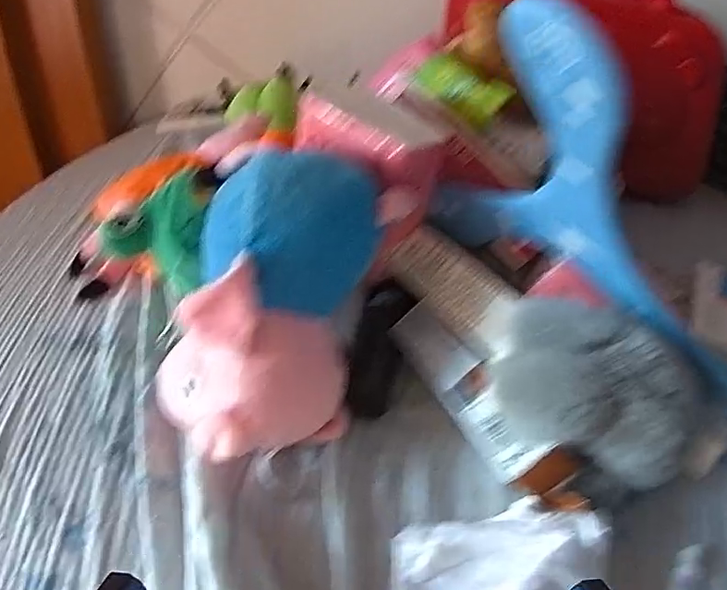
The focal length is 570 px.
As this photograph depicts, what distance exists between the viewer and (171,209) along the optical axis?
0.37 meters

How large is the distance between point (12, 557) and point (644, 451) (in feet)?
1.20

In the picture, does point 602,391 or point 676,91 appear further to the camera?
point 676,91

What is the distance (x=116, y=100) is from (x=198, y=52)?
0.570 ft

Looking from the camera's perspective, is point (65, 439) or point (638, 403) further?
point (65, 439)

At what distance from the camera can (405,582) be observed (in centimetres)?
26.1

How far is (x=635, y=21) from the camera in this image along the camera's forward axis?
1.631ft

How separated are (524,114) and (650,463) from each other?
0.29 m

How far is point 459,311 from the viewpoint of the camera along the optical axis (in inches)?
13.57

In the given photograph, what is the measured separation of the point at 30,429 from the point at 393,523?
0.27 m

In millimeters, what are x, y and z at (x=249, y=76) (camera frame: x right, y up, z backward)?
(-189, 386, -911)

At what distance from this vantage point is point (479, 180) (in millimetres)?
363

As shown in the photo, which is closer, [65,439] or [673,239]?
[65,439]

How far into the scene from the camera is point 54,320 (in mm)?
442

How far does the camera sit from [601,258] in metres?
0.29

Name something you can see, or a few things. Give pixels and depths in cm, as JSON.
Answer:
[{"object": "white tissue", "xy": [483, 587], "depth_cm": 24.3}]

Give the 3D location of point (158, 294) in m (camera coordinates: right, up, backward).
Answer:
(-0.176, 0.005, -0.463)

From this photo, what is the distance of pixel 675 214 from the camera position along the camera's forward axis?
577 millimetres
